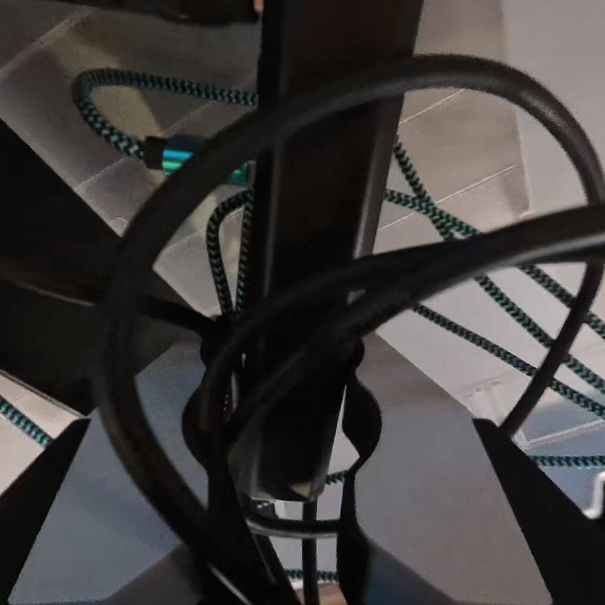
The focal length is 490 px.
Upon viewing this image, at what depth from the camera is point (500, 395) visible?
10.80 inches

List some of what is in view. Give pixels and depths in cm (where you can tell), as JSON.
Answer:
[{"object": "long black USB hub", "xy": [344, 36], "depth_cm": 8.5}, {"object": "teal braided plug", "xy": [175, 155]}]

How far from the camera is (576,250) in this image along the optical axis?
0.218 ft

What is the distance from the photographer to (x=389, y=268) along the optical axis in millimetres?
85

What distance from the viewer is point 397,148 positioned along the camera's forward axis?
16.2 cm

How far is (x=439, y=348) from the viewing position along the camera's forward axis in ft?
0.791

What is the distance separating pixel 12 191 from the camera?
0.133 metres

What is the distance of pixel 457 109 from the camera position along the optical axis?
0.162 metres

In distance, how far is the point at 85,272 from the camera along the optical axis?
0.477 ft
